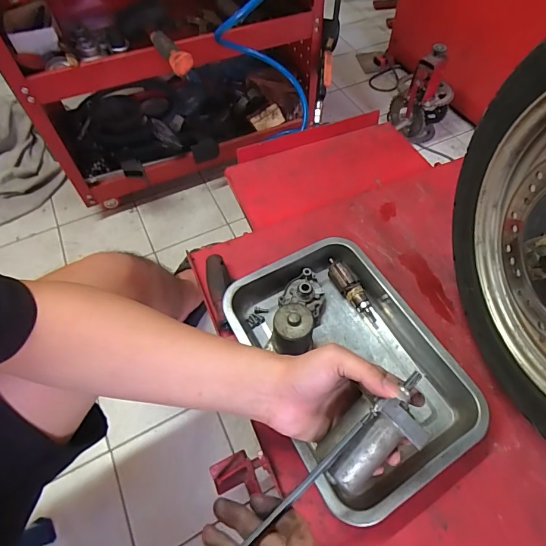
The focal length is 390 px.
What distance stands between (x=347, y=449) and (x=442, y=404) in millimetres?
198

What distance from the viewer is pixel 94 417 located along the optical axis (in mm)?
563

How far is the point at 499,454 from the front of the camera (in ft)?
1.51

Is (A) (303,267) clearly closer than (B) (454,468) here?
No

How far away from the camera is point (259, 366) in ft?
1.20

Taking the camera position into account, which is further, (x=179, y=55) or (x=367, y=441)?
(x=179, y=55)

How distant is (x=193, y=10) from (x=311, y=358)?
103.2 centimetres

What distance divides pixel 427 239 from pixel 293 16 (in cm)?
66.9

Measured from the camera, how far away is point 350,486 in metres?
0.35

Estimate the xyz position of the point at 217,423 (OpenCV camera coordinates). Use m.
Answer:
(-0.104, 0.291, 0.811)

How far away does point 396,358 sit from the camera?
20.87 inches

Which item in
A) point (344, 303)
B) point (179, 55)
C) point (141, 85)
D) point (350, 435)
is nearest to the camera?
point (350, 435)

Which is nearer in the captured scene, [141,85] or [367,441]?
[367,441]

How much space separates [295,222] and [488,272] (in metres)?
0.31

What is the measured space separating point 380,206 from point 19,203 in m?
1.00

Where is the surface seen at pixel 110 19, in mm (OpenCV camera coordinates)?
(-455, -717, 1091)

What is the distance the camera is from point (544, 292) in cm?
36.8

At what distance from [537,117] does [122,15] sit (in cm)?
112.4

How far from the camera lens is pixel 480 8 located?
1.09 m

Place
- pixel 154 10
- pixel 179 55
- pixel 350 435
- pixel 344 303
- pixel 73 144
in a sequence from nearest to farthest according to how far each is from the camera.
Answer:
pixel 350 435
pixel 344 303
pixel 179 55
pixel 154 10
pixel 73 144

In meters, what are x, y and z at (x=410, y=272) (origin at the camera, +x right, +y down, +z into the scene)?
(0.213, -0.002, 0.595)

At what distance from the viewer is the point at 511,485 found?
1.466 ft

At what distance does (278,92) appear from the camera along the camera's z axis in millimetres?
1116
